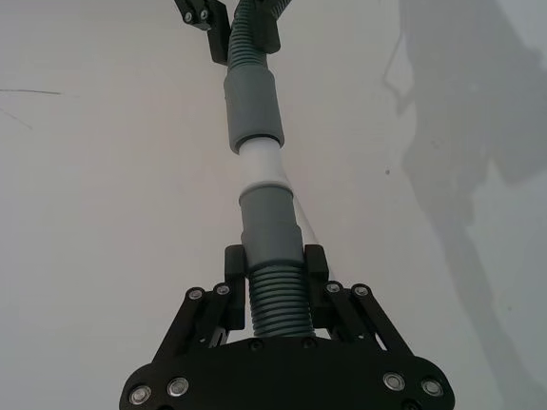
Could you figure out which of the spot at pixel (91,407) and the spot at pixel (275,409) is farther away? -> the spot at pixel (91,407)
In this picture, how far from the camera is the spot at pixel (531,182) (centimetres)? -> 23.1 cm
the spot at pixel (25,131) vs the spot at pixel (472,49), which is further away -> the spot at pixel (25,131)
